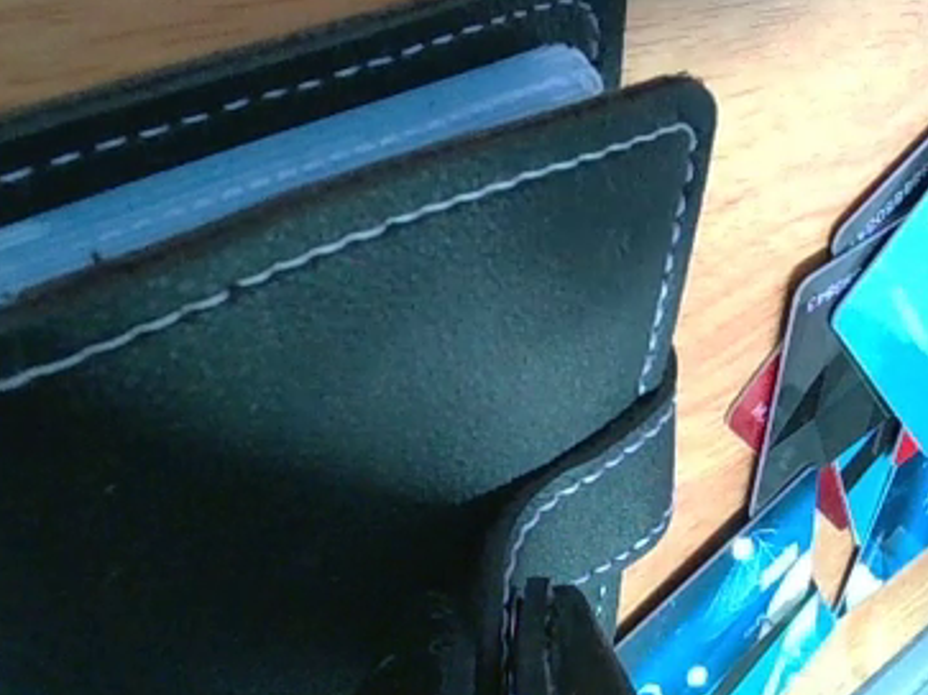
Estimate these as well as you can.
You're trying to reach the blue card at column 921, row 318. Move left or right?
Right
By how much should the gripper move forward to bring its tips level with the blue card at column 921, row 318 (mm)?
Roughly 89 mm
